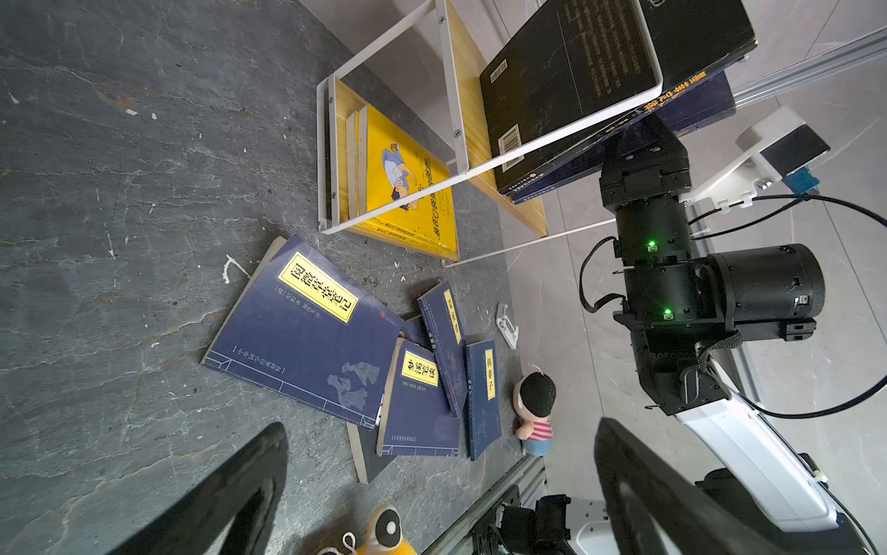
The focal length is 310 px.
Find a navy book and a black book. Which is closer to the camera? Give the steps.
Navy book: at (306, 338), depth ≈ 32.1 cm
Black book: at (700, 31), depth ≈ 21.2 cm
Comparison: 21.2 < 32.1
Answer: black book
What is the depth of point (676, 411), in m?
0.310
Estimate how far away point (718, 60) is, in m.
0.203
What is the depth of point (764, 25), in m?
0.590
